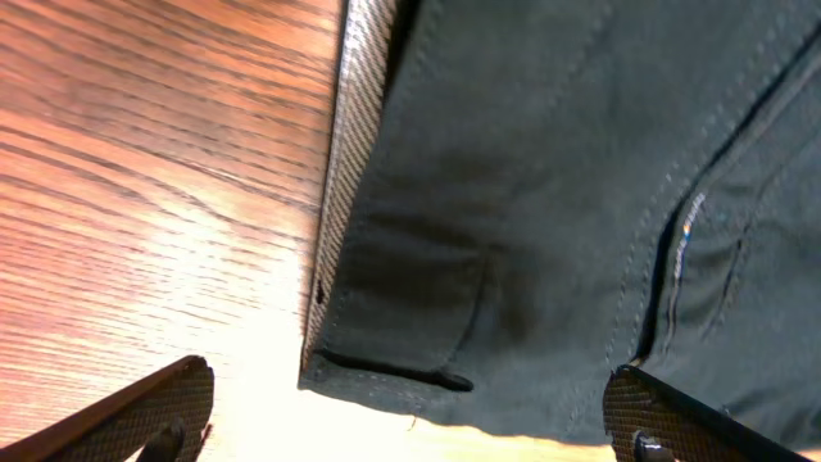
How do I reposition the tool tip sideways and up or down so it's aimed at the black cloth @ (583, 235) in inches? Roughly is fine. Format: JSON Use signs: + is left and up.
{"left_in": -3, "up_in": 0}
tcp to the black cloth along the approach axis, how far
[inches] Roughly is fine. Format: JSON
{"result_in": 3}
